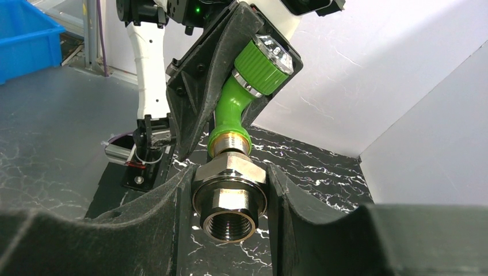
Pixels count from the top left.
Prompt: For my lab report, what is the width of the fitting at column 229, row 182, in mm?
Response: About 37 mm.

